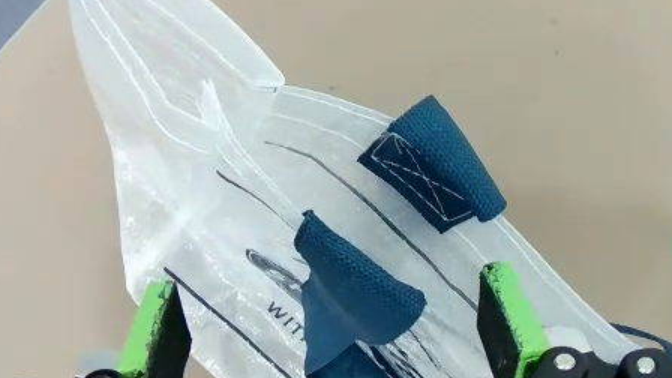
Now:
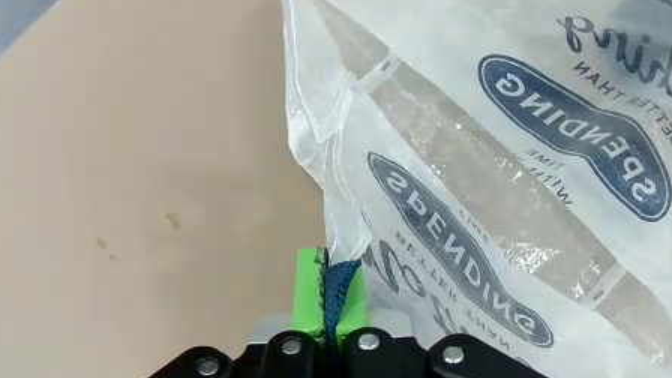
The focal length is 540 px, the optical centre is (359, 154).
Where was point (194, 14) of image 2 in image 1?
out of view
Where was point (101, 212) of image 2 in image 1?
out of view
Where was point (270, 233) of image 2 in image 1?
out of view
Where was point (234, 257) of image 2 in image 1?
out of view
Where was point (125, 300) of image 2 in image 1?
out of view
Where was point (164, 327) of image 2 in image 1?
out of view
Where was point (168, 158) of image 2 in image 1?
out of view
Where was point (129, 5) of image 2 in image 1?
out of view
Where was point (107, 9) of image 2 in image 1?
out of view
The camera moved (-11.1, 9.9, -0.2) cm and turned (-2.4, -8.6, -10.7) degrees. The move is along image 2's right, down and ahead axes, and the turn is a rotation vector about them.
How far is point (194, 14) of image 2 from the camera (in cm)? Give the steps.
In image 1: out of view, so can't triangulate
Depth ≈ 36.6 cm
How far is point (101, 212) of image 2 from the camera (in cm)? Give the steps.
In image 1: out of view, so can't triangulate
Depth ≈ 35.9 cm
